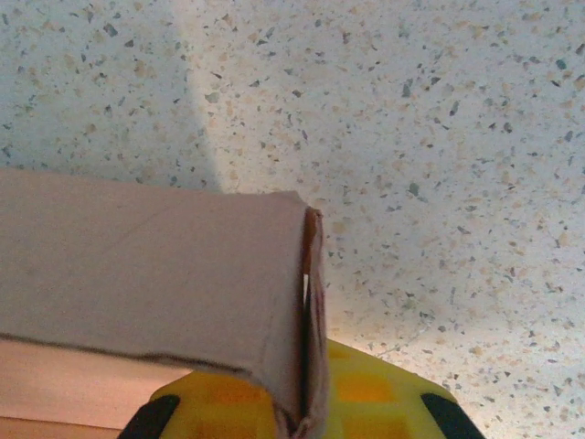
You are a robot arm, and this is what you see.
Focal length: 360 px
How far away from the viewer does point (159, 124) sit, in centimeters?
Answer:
That's 11.8 cm.
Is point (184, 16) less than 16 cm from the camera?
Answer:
Yes
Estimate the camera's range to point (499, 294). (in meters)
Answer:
It's 0.117 m away.
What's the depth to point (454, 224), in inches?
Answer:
4.6 in, roughly.
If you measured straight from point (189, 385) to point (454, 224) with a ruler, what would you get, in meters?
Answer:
Somewhere around 0.092 m.
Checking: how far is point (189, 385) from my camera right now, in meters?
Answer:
About 0.067 m from the camera.
